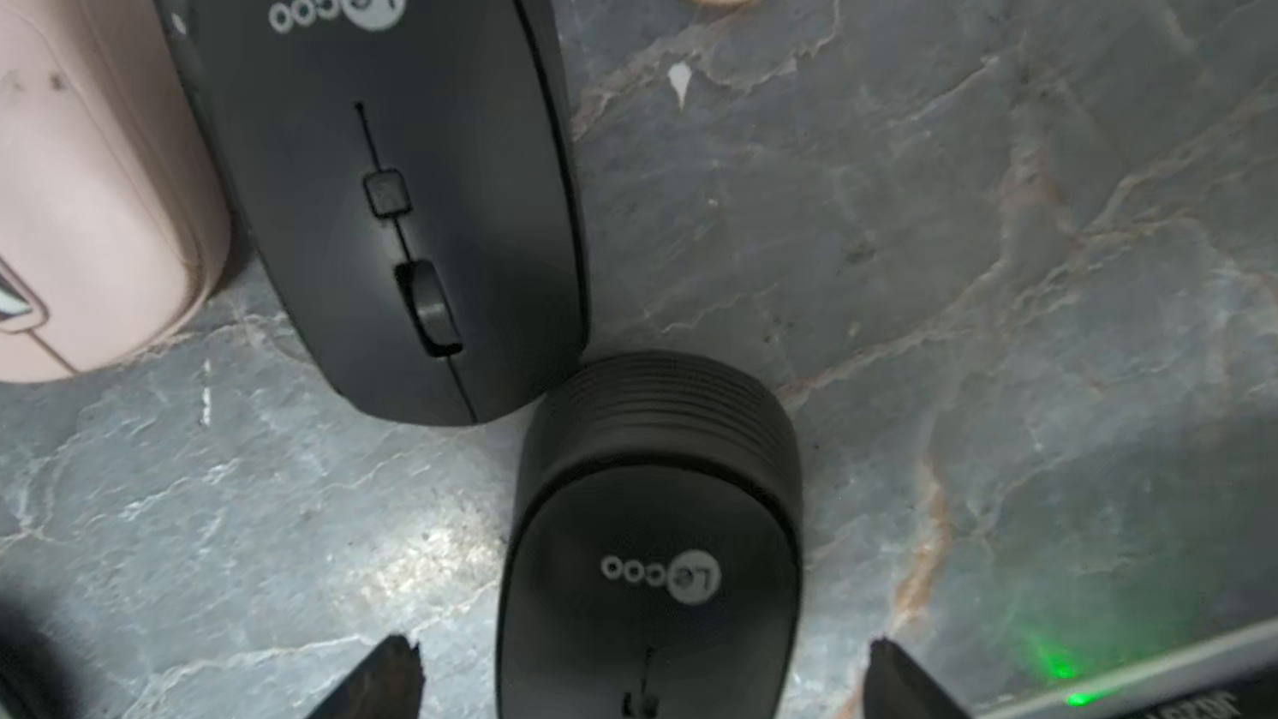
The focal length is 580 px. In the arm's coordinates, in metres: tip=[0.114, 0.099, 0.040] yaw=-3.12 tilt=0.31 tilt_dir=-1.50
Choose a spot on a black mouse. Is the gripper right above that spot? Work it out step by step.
Black mouse: pixel (373, 33)
Spot straight below the gripper: (653, 629)
Error right in the image ≈ -0.043 m
Error up in the image ≈ 0.093 m
Image right, in the arm's axes = (cos(yaw), sin(yaw)) = (cos(-3.12), sin(-3.12)) = (-1.000, -0.022)
Image up, in the arm's axes = (-sin(yaw), cos(yaw)) = (0.022, -1.000)
Move = error right × image right + error up × image up = -0.043 × (-1.000, -0.022) + 0.093 × (0.022, -1.000) = (0.045, -0.092) m
New position = tip + move = (0.114, 0.099) + (0.045, -0.092) = (0.159, 0.007) m
Length of the move = √(0.045² + (-0.092)²) = 0.102 m
Lined up (within 0.02 m)? 0.102 ≥ 0.02, so no
